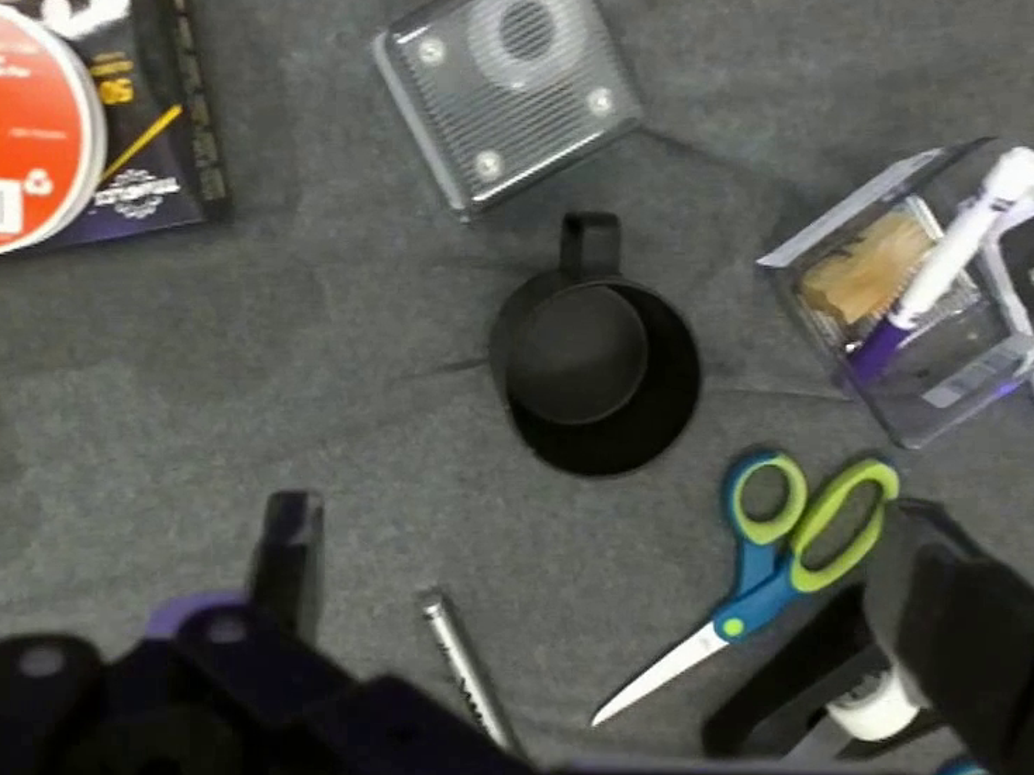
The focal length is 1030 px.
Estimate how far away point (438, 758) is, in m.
0.088
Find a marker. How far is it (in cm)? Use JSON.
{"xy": [1012, 177], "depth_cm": 41.6}
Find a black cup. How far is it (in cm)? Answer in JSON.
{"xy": [592, 343], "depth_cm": 50.3}
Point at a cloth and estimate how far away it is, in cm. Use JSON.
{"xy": [237, 360], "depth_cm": 53.7}
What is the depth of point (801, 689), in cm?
54.0
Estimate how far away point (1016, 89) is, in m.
0.494
